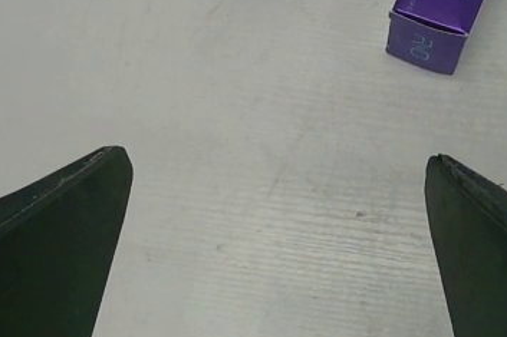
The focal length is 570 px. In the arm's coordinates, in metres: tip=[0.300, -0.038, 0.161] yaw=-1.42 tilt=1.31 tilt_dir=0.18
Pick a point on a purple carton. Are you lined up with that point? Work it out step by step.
Purple carton: at (433, 16)
Going straight down, the gripper lands at: (327, 255)
Error right in the picture ≈ 0.057 m
Error up in the picture ≈ 0.103 m
Picture right, in the arm's axes = (cos(yaw), sin(yaw)) = (cos(-1.42), sin(-1.42)) = (0.150, -0.989)
Picture up, in the arm's axes = (-sin(yaw), cos(yaw)) = (0.989, 0.150)
Move = error right × picture right + error up × picture up = 0.057 × (0.150, -0.989) + 0.103 × (0.989, 0.150) = (0.110, -0.041) m
Goal = tip + move = (0.300, -0.038) + (0.110, -0.041) = (0.410, -0.079) m
Length of the move = √(0.110² + (-0.041)²) = 0.117 m
Lined up (within 0.02 m)? 0.117 ≥ 0.02, so no
